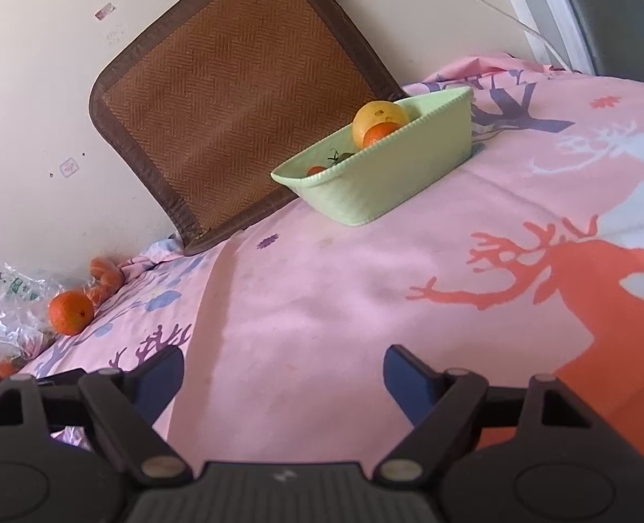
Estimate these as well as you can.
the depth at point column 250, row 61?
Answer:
19.8 in or so.
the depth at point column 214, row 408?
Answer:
8.2 in or so.
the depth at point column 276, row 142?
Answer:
21.8 in or so.
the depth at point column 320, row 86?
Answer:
20.4 in or so.
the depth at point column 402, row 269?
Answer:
9.2 in or so.
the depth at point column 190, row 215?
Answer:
23.6 in or so.
